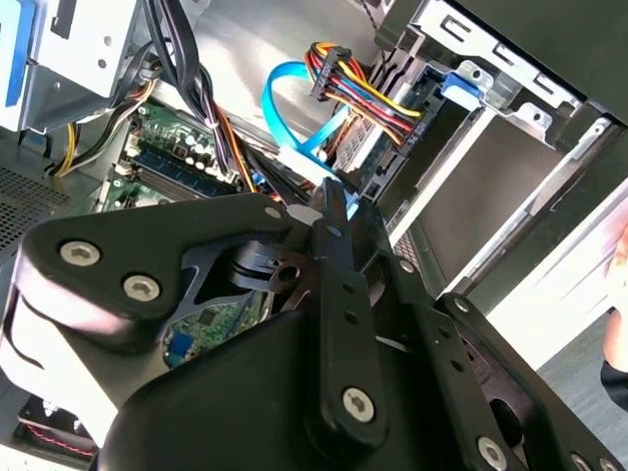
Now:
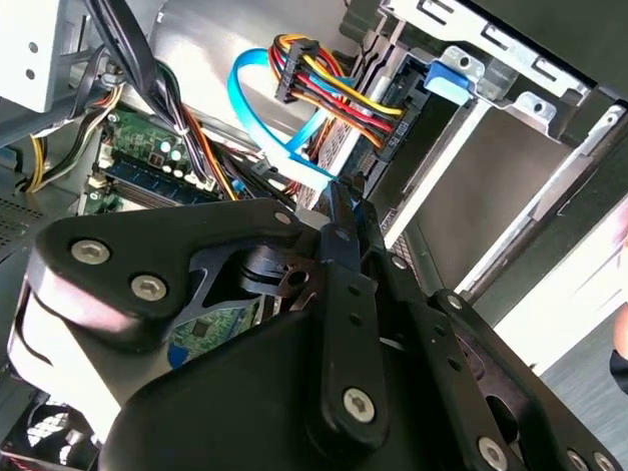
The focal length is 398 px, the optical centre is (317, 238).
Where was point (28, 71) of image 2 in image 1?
[100, 61]
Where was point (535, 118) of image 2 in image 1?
[534, 126]
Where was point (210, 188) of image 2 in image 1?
[230, 181]
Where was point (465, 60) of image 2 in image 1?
[477, 73]
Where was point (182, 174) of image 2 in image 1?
[204, 167]
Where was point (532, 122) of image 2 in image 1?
[531, 130]
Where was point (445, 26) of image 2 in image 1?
[463, 43]
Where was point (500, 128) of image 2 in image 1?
[503, 134]
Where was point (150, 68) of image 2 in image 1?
[194, 64]
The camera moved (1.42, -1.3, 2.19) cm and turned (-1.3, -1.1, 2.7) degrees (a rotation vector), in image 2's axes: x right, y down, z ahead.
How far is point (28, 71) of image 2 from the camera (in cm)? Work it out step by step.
Same point in image 1: (100, 61)
Lens distortion: small
Corrected for the turn = (100, 61) rotated by (1.3, 1.1, -2.7) degrees = (99, 62)
Parallax in x = 99 - 28 = 71 px
Pixels from centre = 99 - 317 = -218 px
Depth = (focal length * move right - pixels from centre * move ahead) / parallax = (398 * 1.42 - (-218) * 2.19) / 71 = (565.16 - (-477.42)) / 71 = 1042.58 / 71 = 14.7 cm
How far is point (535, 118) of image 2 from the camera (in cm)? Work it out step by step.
Same point in image 1: (534, 126)
Lens distortion: small
Corrected for the turn = (534, 126) rotated by (1.3, 1.1, -2.7) degrees = (540, 104)
Parallax in y = 104 - 118 = -14 px
Pixels from centre = 104 - 238 = -134 px
Depth = (focal length * move down - pixels from centre * move ahead) / parallax = (398 * (-1.3) - (-134) * 2.19) / (-14) = (-517.4 - (-293.46)) / (-14) = -223.94 / (-14) = 16.0 cm
